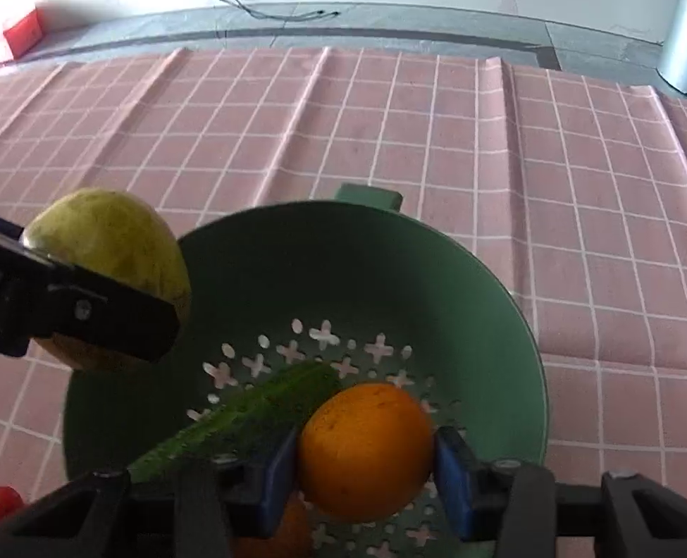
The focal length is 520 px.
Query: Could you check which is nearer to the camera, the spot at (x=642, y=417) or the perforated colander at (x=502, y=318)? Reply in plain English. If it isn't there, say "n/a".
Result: Checking the spot at (x=642, y=417) against the perforated colander at (x=502, y=318), the one with less depth is the perforated colander at (x=502, y=318).
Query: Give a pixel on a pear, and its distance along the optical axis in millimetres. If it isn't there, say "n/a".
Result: (x=115, y=255), 145 millimetres
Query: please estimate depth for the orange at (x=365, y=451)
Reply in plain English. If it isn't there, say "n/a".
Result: The distance between the camera and the orange at (x=365, y=451) comes out to 120 millimetres.
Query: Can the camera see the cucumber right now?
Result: yes
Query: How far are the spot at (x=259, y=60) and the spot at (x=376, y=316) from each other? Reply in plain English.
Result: The spot at (x=259, y=60) and the spot at (x=376, y=316) are 350 millimetres apart.
